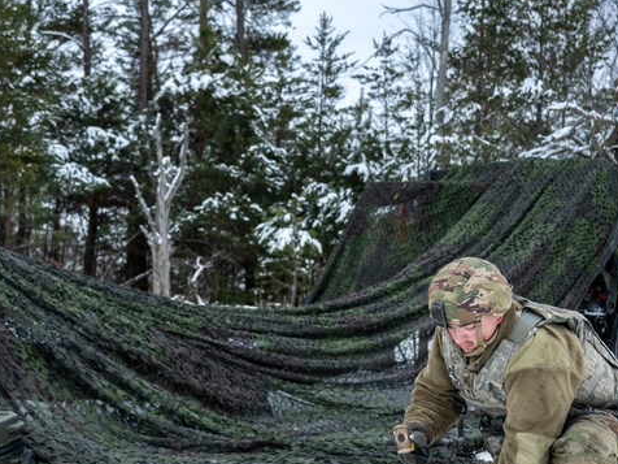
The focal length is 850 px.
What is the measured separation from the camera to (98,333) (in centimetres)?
445

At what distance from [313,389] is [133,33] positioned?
13.0m

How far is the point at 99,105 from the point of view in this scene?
14.4 m

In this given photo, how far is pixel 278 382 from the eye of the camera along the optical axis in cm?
509

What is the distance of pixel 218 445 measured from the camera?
409 centimetres

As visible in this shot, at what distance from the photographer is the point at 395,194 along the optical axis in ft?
24.9

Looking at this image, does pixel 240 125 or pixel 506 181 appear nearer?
pixel 506 181

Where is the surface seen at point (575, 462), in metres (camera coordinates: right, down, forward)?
(0.74, 0.65, 2.47)

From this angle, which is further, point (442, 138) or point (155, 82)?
point (155, 82)

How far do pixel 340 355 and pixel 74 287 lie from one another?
1.78m

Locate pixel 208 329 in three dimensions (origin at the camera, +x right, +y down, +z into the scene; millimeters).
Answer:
(-605, 583, 5056)

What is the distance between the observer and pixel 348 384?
540 centimetres

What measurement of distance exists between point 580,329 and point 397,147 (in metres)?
11.3

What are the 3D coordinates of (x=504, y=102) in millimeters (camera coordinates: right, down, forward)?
(3435, -2306, 15511)

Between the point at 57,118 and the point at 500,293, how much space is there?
1291 cm

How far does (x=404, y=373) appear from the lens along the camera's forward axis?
220 inches

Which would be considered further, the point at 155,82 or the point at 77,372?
the point at 155,82

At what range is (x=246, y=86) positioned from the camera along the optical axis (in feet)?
47.6

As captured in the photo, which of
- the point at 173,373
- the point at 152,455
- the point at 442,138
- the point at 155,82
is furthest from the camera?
the point at 155,82

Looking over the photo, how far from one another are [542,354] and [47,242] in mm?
14958

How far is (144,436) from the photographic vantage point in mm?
4153

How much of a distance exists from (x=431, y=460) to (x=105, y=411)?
162 cm

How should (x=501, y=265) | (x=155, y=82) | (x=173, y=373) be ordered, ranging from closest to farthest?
1. (x=173, y=373)
2. (x=501, y=265)
3. (x=155, y=82)
